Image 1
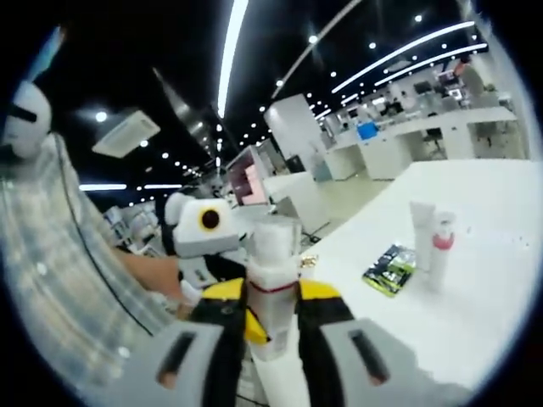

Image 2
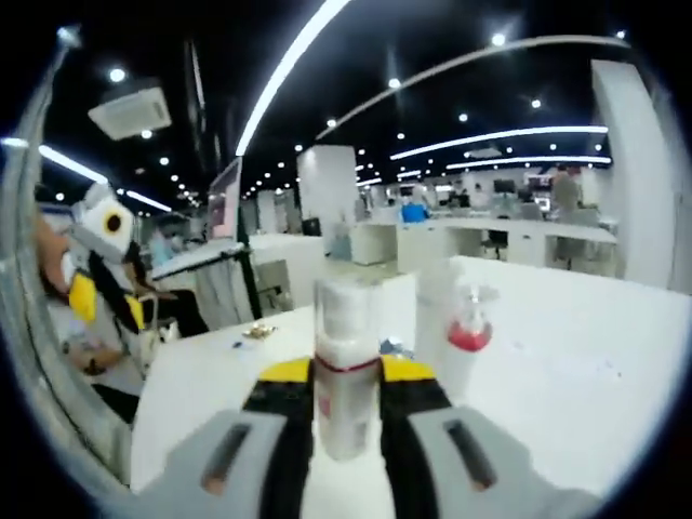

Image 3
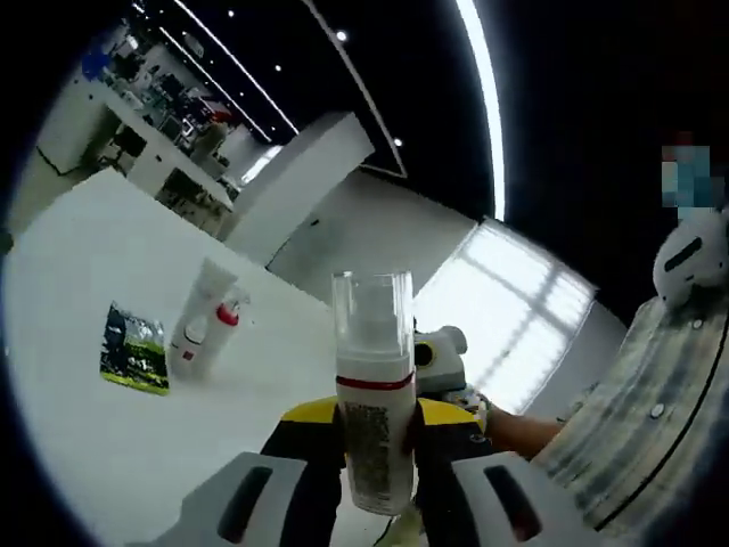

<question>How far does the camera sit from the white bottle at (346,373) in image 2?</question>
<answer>9 centimeters</answer>
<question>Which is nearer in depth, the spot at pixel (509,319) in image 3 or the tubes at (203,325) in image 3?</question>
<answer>The tubes at (203,325) in image 3</answer>
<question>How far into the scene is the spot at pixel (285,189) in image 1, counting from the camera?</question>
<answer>202 centimeters</answer>
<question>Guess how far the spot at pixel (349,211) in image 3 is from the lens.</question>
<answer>352 centimeters</answer>
